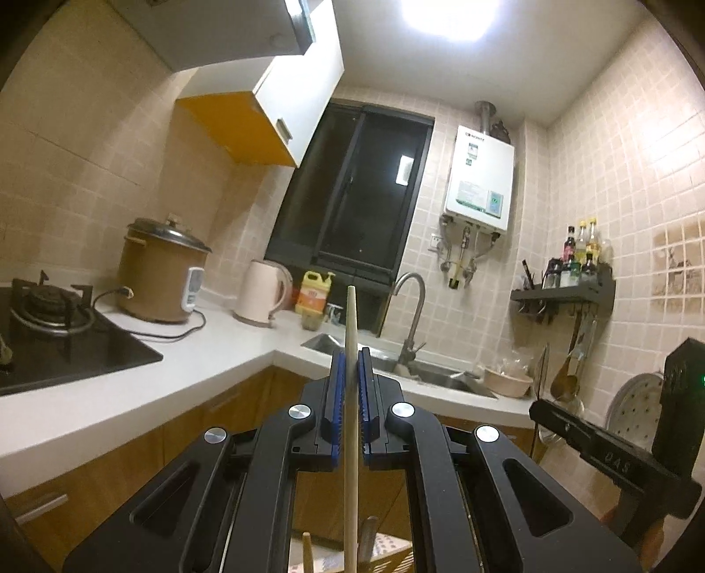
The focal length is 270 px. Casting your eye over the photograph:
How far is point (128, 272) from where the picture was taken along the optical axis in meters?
0.501

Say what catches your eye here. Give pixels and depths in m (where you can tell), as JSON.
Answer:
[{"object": "gas hob", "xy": [53, 335]}, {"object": "white L-shaped counter", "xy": [220, 366], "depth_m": 0.480}, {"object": "yellow soap bottle", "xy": [312, 293], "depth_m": 1.349}, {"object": "kettle", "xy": [262, 291], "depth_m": 0.951}, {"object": "pale wooden chopstick", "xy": [350, 326]}, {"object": "wall shelf", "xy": [569, 291], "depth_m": 0.658}]

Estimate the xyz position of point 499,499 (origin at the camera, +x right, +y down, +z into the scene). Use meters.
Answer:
(0.034, 0.048, 0.042)

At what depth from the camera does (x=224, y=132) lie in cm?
85.2

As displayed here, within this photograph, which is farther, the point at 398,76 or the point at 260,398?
the point at 398,76

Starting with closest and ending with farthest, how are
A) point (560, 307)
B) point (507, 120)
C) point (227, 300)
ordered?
1. point (560, 307)
2. point (227, 300)
3. point (507, 120)

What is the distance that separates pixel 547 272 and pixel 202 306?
1.329 meters

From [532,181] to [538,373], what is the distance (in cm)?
97.2

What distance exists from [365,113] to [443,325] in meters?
1.331

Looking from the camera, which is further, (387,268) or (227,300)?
(387,268)

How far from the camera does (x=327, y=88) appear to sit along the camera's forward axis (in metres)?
1.034

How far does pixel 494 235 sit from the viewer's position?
1.234 meters

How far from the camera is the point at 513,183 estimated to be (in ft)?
4.073

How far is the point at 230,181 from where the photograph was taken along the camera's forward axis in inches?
44.45

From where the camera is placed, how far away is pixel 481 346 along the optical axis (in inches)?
49.65

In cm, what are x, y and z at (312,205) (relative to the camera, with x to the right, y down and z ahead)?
(-22.9, -48.2, 144.7)

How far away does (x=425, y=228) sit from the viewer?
1317 mm

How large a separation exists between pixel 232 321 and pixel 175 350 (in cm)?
43.9
